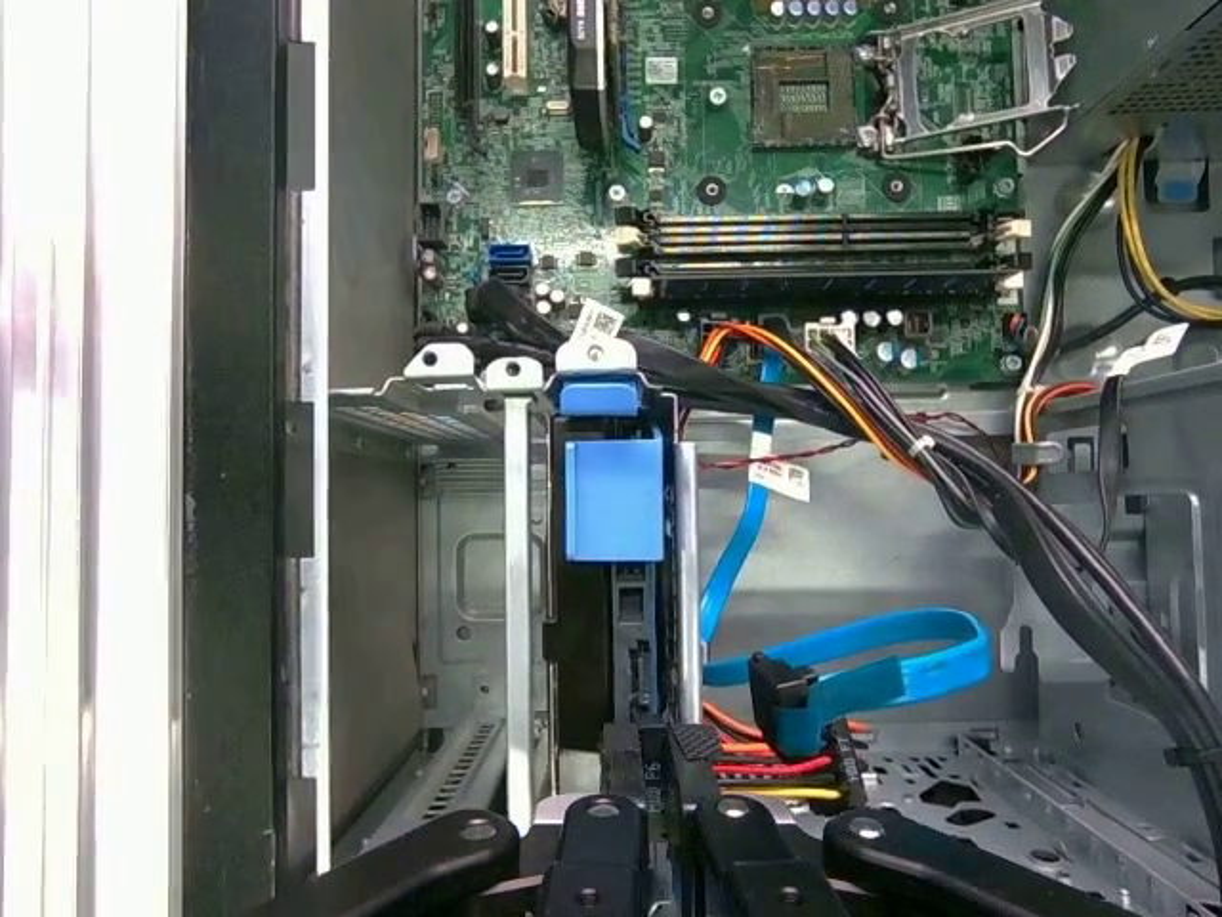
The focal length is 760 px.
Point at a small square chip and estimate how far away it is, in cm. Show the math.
Location: (804, 106)
Endpoints: (753, 97), (854, 97)
Size in pixels = 854 − 753 = 101 px
True size ≈ 4.1 cm
Depth = focal length × true size / size in pixels = 760 × 4.1 / 101 = 30.9 cm
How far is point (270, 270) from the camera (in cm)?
14.9
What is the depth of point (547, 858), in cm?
10.5
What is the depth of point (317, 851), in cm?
15.3
